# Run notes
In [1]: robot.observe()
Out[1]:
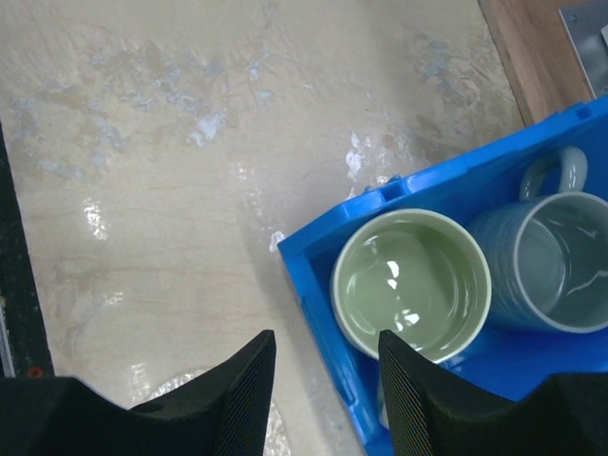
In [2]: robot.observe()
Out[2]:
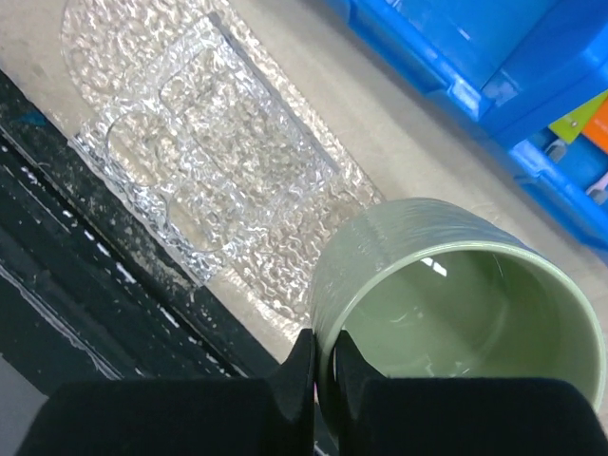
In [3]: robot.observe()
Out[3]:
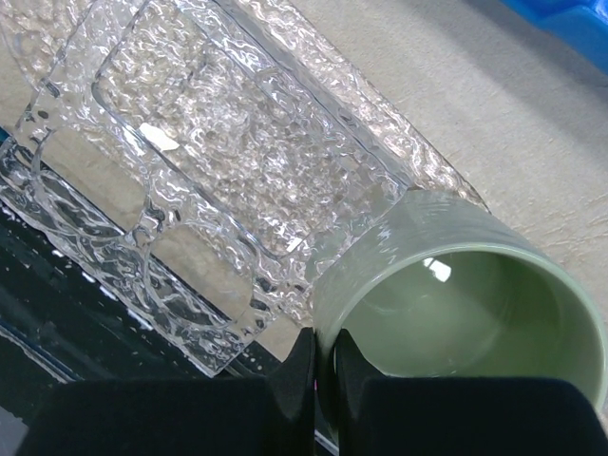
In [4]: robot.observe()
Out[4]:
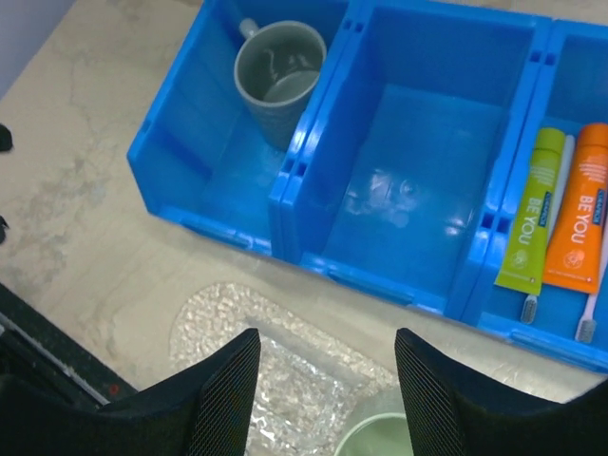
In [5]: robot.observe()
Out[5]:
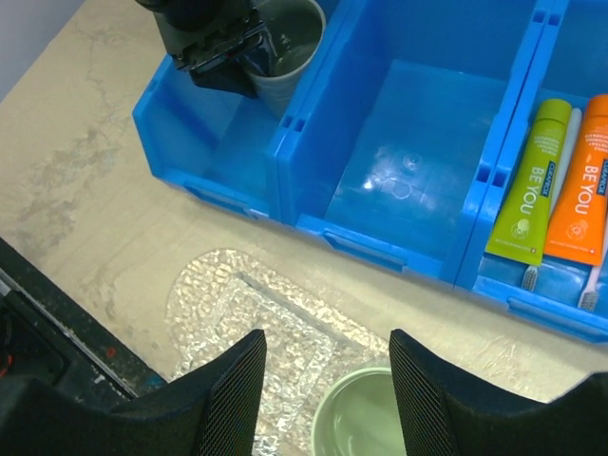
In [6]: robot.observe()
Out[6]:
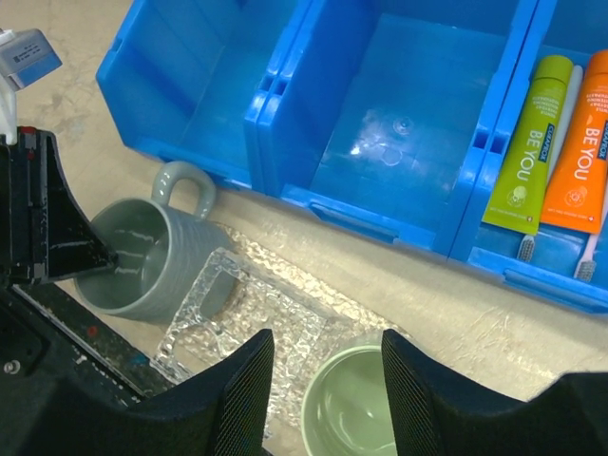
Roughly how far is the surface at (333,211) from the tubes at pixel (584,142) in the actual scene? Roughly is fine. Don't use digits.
Twenty-one centimetres

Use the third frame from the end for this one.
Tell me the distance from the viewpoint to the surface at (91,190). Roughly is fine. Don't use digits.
Fifty-one centimetres

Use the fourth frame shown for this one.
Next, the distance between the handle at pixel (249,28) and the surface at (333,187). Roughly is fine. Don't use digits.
Eighteen centimetres

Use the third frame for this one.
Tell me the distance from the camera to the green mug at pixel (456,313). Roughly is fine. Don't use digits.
Eighteen centimetres

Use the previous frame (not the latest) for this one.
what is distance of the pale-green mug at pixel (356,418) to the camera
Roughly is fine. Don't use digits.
Thirty-two centimetres

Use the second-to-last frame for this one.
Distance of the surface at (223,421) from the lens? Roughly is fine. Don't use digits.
Eight centimetres

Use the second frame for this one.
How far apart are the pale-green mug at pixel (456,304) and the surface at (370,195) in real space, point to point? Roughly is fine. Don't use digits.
Thirteen centimetres

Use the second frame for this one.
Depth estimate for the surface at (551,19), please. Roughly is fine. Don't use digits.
Twenty-five centimetres

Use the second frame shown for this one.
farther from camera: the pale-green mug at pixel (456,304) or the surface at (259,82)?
The surface at (259,82)

